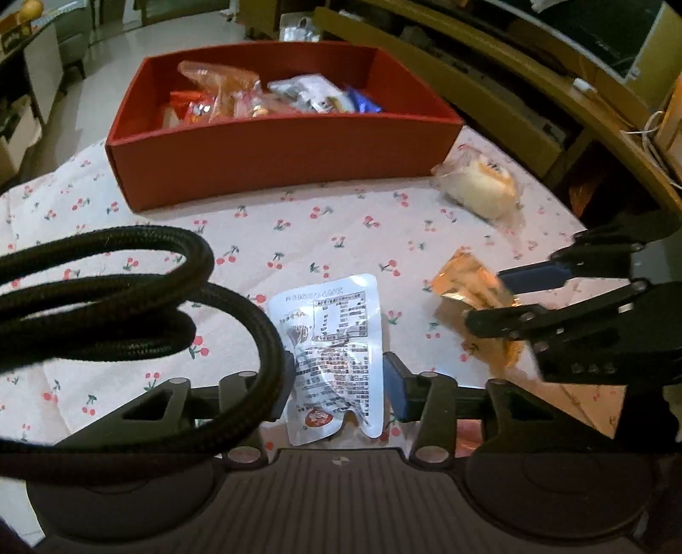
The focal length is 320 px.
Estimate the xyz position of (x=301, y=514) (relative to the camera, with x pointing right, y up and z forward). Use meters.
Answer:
(-0.007, -0.038, 0.044)

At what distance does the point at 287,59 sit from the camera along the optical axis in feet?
0.978

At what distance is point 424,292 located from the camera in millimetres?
227

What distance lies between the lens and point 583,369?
0.322ft

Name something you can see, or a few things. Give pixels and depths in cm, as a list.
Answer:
- white pouch (332, 349): 15.9 cm

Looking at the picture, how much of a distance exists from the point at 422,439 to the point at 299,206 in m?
0.209

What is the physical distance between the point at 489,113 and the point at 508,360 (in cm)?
42.0

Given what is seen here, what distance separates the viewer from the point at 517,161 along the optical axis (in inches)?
16.91

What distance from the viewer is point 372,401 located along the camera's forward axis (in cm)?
15.3

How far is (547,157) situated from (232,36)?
1625 mm

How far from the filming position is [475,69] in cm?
43.3

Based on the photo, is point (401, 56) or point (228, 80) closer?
point (228, 80)

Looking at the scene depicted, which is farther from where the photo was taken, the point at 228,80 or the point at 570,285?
the point at 570,285

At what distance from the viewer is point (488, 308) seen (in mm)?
189

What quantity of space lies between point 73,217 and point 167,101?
0.184 m

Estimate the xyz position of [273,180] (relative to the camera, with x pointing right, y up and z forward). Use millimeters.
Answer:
(-55, 86, 240)

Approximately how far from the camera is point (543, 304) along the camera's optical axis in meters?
0.249

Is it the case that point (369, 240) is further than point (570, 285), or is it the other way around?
point (570, 285)
